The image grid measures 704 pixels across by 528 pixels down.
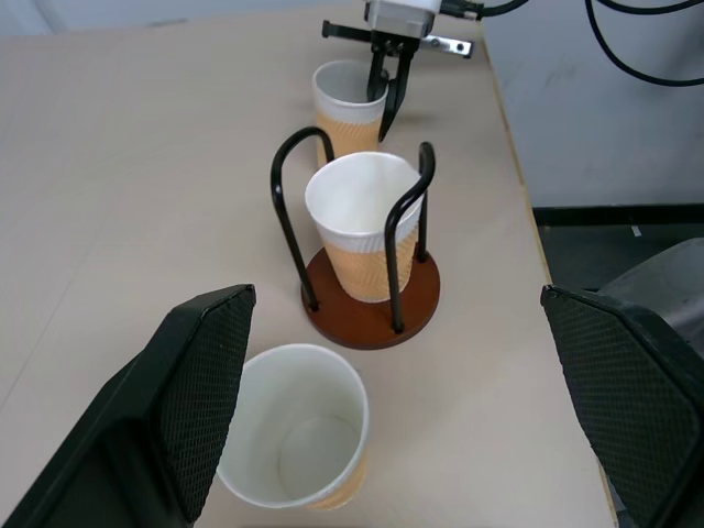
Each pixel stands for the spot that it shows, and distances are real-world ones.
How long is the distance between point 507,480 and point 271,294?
0.668ft

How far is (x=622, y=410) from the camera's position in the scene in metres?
0.074

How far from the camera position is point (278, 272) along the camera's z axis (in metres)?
0.348

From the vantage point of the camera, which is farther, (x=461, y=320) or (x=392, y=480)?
(x=461, y=320)

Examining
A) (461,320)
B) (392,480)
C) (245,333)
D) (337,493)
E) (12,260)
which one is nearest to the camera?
(245,333)

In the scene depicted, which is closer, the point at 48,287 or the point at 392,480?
the point at 392,480

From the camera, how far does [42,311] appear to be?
14.09 inches

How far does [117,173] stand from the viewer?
0.454m

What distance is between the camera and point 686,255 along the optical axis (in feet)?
1.326

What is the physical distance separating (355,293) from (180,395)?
0.799 feet

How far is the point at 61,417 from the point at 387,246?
26.1 centimetres

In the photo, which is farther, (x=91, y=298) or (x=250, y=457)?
(x=91, y=298)

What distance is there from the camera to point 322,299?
32.3 centimetres

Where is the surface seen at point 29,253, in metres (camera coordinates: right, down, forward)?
(-0.304, -0.012, 0.401)

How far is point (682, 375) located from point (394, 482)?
221 millimetres

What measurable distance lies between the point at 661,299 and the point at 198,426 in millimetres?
459

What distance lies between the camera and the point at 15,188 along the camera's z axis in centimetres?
46.1

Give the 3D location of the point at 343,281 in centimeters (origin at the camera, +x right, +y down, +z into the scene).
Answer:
(-0.7, 1.0, 30.6)

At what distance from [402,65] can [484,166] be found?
0.383 ft

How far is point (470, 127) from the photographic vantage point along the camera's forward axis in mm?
431

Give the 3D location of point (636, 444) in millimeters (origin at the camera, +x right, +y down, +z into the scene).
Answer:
(47, 29, 70)

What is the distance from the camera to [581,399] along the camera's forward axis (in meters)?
0.088

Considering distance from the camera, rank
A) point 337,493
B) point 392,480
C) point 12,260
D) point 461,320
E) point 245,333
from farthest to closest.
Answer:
point 12,260 → point 461,320 → point 392,480 → point 337,493 → point 245,333
